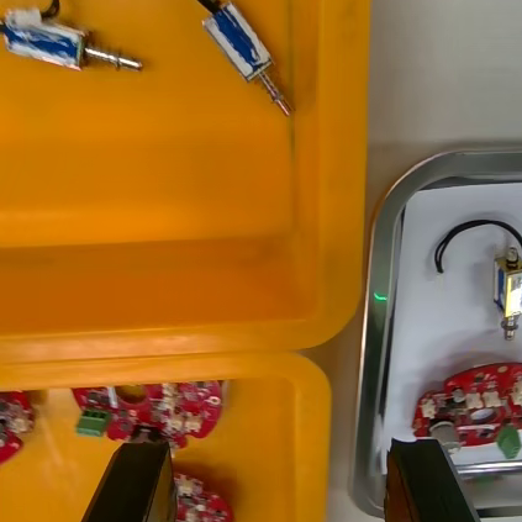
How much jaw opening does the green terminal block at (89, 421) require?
1.7 cm
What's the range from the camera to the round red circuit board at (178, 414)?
28.4 cm
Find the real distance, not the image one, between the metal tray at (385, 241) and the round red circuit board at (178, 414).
16.1 cm
